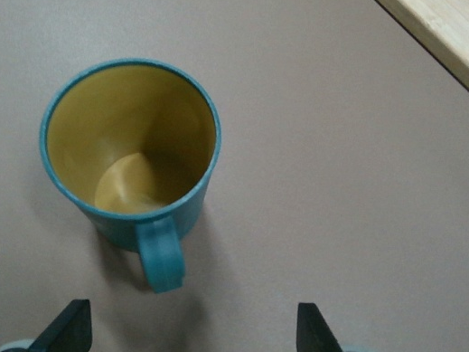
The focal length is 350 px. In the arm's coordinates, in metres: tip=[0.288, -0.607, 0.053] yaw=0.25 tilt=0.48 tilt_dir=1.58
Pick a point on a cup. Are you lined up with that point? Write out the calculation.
Cup: pixel (130, 130)
Going straight down, the gripper lands at: (189, 323)
Offset right in the image ≈ -0.041 m
Offset up in the image ≈ 0.118 m
Image right, in the arm's axes = (cos(yaw), sin(yaw)) = (cos(0.25), sin(0.25)) = (0.969, 0.247)
Image up, in the arm's axes = (-sin(yaw), cos(yaw)) = (-0.247, 0.969)
Move = offset right × image right + offset up × image up = -0.041 × (0.969, 0.247) + 0.118 × (-0.247, 0.969) = (-0.069, 0.104) m
New position = tip + move = (0.288, -0.607) + (-0.069, 0.104) = (0.219, -0.503) m
Length of the move = √((-0.069)² + 0.104²) = 0.125 m
Lined up (within 0.02 m)? 0.125 ≥ 0.02, so no
